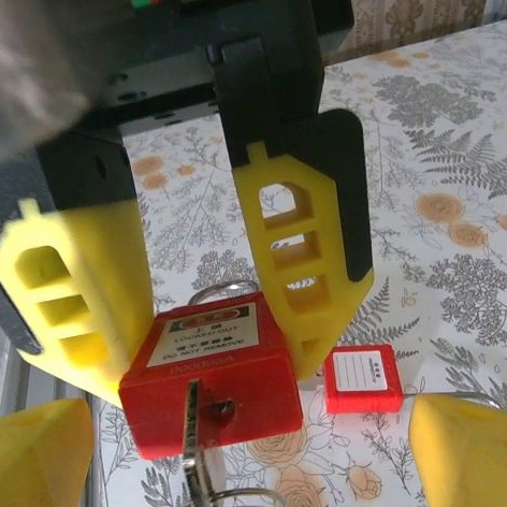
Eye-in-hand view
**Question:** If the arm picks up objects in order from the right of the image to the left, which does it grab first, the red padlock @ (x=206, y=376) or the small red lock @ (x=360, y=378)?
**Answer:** The small red lock.

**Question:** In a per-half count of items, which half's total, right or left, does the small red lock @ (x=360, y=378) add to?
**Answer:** Right.

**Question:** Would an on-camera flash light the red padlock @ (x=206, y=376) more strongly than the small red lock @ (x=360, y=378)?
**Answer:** Yes.

